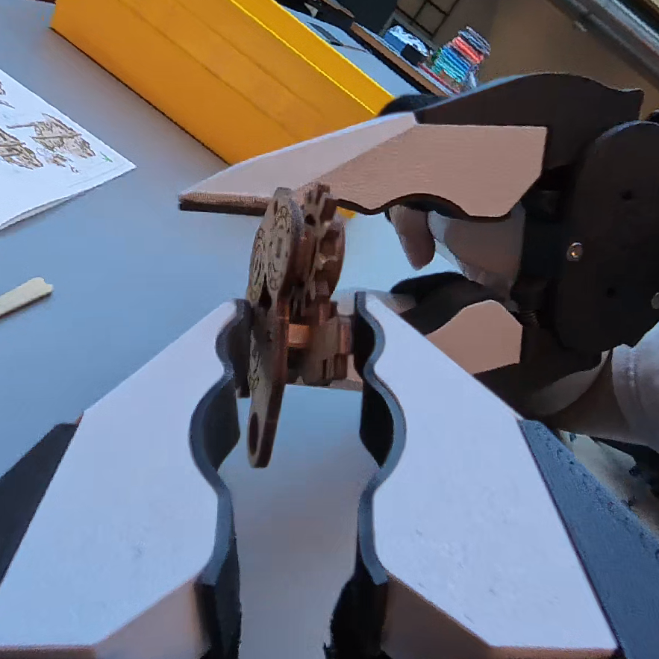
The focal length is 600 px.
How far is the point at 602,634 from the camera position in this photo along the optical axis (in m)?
0.064

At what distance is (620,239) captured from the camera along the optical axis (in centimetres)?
19.2

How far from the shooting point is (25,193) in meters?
0.280

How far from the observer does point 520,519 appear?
3.06 inches

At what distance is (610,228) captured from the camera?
0.189 meters

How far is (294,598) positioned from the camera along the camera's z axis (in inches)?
8.03

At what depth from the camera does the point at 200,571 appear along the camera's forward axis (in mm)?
70

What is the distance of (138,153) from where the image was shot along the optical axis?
403mm

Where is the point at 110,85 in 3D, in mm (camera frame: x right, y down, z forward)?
(-171, -188, 468)

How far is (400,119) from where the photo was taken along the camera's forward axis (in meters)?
0.160
